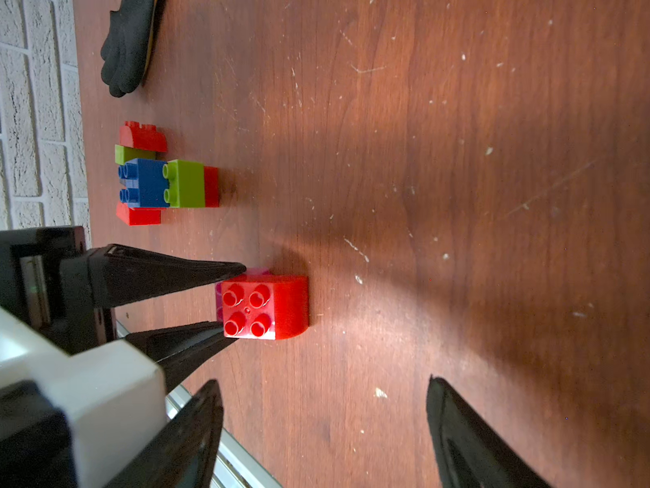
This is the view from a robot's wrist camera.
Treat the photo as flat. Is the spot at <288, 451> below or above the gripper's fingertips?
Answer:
Below.
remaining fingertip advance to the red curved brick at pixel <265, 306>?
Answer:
60 millimeters.
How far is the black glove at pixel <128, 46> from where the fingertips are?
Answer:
359 millimeters.
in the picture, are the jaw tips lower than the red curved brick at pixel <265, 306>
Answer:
Yes.
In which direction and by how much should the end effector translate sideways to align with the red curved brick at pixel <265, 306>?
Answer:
Left 36 millimeters.
